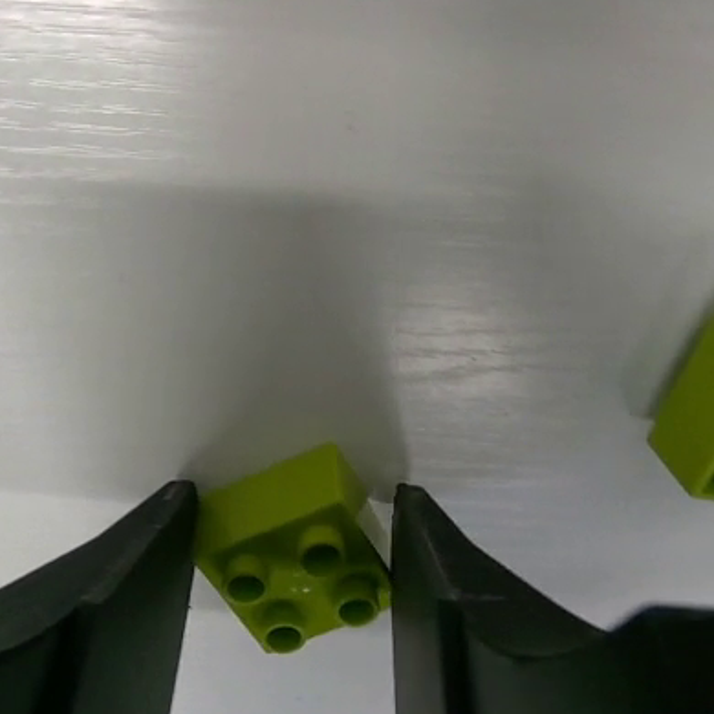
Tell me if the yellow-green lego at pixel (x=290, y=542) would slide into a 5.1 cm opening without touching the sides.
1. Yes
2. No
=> 1. Yes
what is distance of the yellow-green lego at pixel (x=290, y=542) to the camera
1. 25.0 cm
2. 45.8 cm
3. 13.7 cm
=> 3. 13.7 cm
